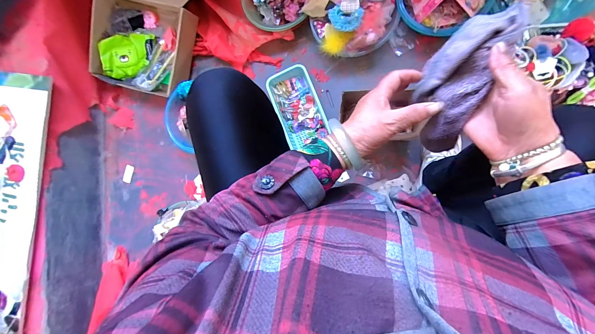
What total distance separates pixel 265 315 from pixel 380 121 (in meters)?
0.23

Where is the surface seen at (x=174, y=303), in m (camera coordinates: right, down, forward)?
(-0.070, 0.078, 0.149)

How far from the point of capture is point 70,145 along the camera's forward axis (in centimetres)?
82.3

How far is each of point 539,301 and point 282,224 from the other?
0.20 metres

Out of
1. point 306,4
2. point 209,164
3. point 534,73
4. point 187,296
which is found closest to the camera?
point 187,296

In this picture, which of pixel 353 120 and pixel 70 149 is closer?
pixel 353 120

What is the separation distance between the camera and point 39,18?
0.81 metres

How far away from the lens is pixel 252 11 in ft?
2.59

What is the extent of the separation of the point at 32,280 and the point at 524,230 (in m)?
1.16

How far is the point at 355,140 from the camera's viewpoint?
307mm

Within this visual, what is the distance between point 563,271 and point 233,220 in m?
0.33

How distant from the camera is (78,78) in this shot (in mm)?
834

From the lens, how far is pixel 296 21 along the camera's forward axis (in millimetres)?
737

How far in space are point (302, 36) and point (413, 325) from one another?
82.2 cm

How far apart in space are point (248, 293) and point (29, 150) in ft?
3.31

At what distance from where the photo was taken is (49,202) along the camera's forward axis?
2.544 feet

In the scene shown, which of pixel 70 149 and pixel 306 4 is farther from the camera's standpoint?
pixel 70 149

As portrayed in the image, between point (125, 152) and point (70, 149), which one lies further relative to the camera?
point (125, 152)

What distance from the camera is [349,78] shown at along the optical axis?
79.0 cm

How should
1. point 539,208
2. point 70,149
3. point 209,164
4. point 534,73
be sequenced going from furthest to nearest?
point 70,149
point 534,73
point 209,164
point 539,208

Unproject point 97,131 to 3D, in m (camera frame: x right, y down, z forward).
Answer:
(-0.700, -0.124, 0.911)

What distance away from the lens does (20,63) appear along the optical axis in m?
0.79

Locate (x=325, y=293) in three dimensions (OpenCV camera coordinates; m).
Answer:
(0.018, 0.080, 0.165)
